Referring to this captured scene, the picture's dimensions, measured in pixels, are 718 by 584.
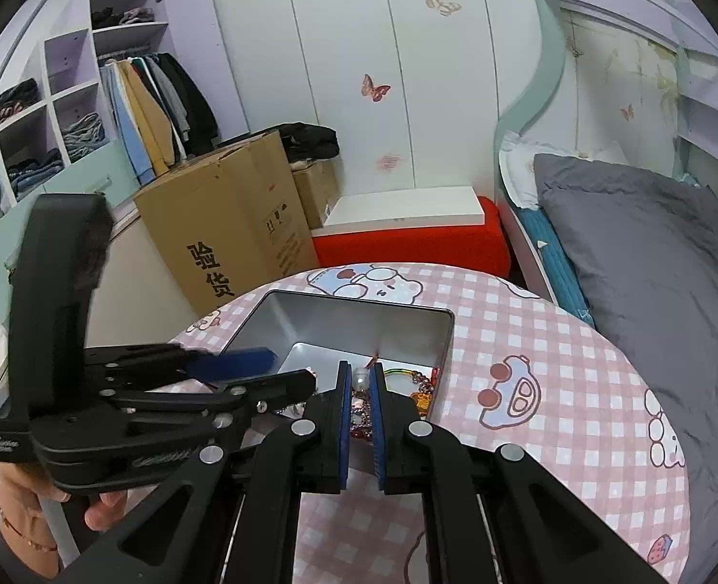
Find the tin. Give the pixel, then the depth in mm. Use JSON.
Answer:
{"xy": [359, 321], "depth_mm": 213}

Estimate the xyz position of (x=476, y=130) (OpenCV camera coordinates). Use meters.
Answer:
(0.501, -0.691, 1.061)

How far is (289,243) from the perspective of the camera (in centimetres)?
93.6

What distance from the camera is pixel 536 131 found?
977mm

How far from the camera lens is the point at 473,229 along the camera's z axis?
1.016 metres

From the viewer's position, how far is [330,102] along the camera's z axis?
3.585 ft

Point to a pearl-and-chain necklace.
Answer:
(360, 376)

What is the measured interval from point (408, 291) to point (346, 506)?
7.94 inches

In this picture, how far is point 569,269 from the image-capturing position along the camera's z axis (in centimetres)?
64.2

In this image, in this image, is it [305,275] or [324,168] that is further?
[324,168]

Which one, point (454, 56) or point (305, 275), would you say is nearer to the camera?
point (305, 275)

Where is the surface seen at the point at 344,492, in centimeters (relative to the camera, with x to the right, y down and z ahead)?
(-0.9, 12.8, 15.9)

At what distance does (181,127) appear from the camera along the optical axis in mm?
923

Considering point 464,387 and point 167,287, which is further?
point 167,287

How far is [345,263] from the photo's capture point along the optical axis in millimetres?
1189

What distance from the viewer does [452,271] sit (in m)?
0.301

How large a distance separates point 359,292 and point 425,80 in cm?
112.0

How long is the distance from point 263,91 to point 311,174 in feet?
1.768

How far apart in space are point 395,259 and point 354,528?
1.050 meters
